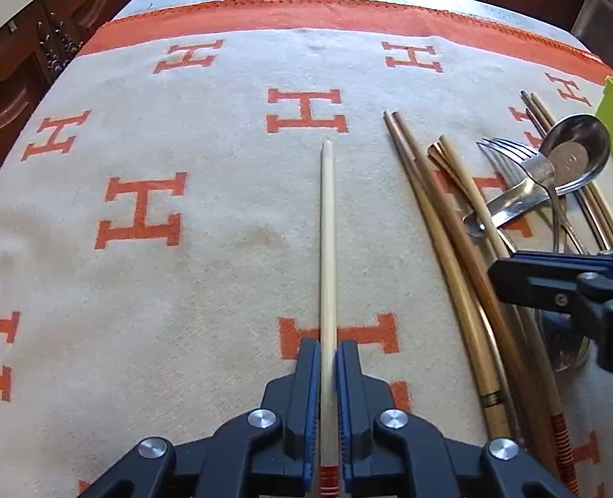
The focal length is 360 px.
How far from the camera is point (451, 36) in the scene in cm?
27.7

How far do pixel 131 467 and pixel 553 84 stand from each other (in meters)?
0.395

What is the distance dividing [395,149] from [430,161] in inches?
0.83

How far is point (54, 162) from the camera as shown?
18.0cm

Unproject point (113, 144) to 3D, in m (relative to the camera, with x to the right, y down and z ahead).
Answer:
(-0.118, -0.063, 0.186)

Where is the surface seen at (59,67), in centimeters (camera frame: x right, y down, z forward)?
(-34.8, -25.0, 35.7)

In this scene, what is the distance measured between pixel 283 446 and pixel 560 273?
0.109m

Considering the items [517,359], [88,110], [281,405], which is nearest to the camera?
[281,405]

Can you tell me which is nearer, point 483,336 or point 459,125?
point 483,336

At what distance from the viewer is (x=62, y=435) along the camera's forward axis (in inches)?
4.14

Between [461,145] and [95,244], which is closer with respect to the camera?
[95,244]

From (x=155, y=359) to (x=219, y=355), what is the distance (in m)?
0.026

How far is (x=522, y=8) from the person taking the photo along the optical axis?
0.654 metres

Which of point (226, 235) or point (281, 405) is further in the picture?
point (226, 235)

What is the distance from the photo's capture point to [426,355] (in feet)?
0.426

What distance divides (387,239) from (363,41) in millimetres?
193

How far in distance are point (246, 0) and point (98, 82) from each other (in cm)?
17.6

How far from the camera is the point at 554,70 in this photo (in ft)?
0.897

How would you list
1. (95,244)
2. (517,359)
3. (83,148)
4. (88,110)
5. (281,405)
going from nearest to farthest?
1. (281,405)
2. (517,359)
3. (95,244)
4. (83,148)
5. (88,110)

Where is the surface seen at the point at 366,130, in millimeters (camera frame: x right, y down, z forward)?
(34, -68, 194)

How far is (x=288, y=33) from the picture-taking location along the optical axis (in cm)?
25.7

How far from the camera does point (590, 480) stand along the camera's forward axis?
0.094m

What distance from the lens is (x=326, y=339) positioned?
128mm
